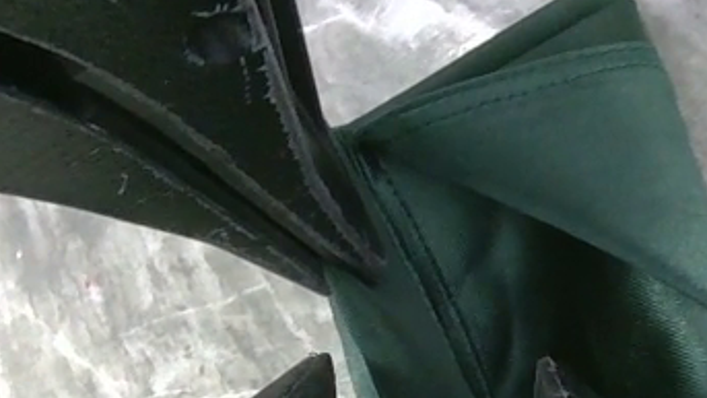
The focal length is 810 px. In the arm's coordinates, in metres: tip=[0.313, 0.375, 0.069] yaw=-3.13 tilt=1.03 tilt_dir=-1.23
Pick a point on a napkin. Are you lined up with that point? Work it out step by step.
Napkin: pixel (588, 180)
Spot straight below the gripper: (469, 375)
Offset right in the image: about 0.019 m
Offset up in the image: about 0.040 m
Image right, in the arm's axes = (cos(yaw), sin(yaw)) = (cos(-3.13), sin(-3.13)) = (-1.000, -0.012)
Image up, in the arm's axes = (-sin(yaw), cos(yaw)) = (0.012, -1.000)
Move = offset right * image right + offset up * image up = 0.019 * (-1.000, -0.012) + 0.040 * (0.012, -1.000) = (-0.019, -0.040) m
New position = tip + move = (0.313, 0.375) + (-0.019, -0.040) = (0.294, 0.335) m
Distance to move = sqrt((-0.019)^2 + (-0.040)^2) = 0.044 m
Lined up (within 0.02 m)? 0.044 >= 0.02, so no
